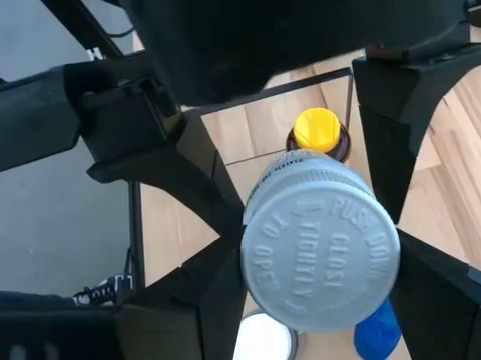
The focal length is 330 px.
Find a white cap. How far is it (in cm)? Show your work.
Pixel: (322, 250)
Opposite edges: (243, 236), (399, 248)
Size in the image = sqrt((399 - 243)^2 + (248 - 236)^2) = 156 px
Actual size: about 4.3 cm
Distance from the camera = focal length * actual size / size in the image = 330 * 4.3 / 156 = 9.1 cm
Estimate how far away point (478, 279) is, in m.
0.069
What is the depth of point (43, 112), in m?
0.090
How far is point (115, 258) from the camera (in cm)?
136.4
